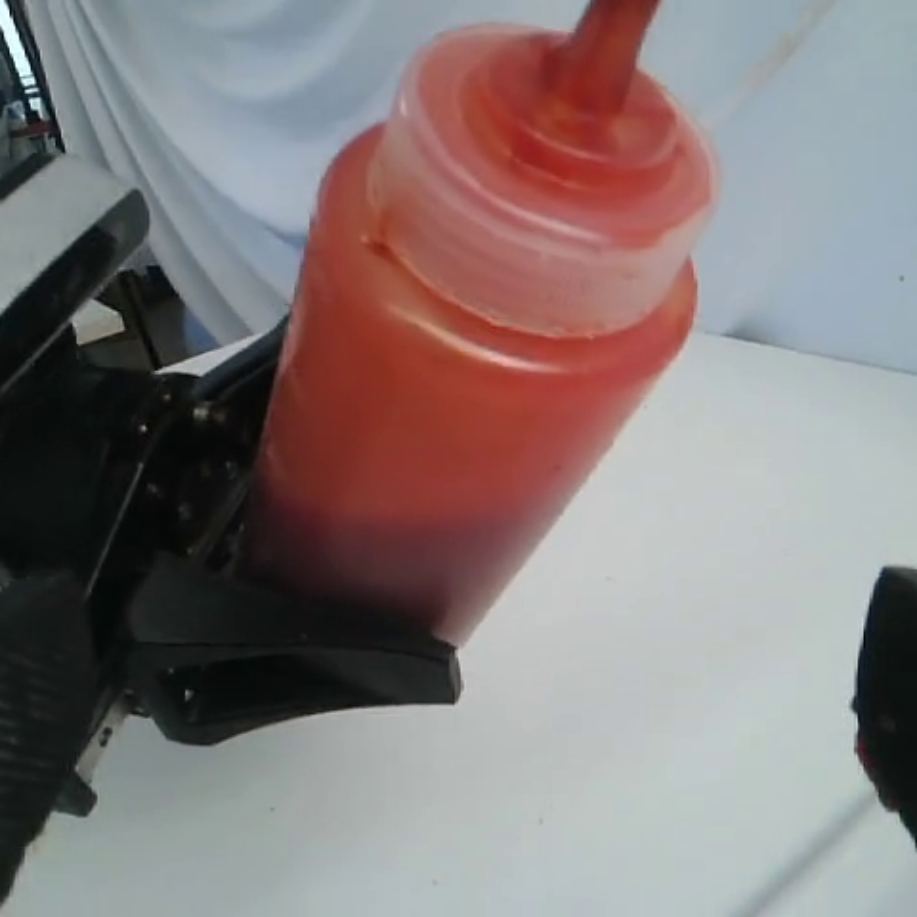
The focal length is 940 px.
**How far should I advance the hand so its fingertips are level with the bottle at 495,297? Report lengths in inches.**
0.9

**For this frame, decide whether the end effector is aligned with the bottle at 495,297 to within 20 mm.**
no

